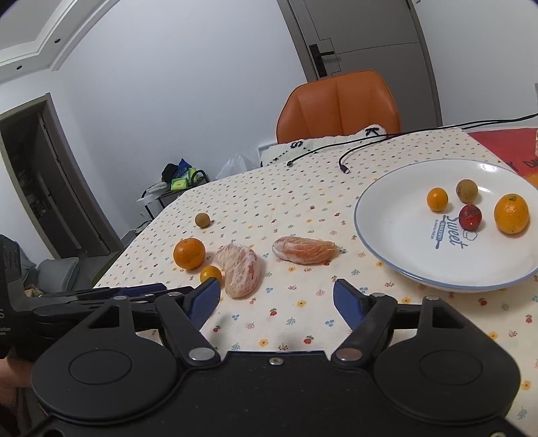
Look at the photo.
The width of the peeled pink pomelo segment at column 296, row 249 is 2.7 cm.
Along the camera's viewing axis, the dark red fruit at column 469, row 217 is 18.7 cm out.
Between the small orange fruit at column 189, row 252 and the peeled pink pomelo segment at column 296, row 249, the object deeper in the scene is the small orange fruit.
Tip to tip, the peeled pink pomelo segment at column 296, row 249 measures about 6.8 cm.
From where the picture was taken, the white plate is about 24.1 cm away.
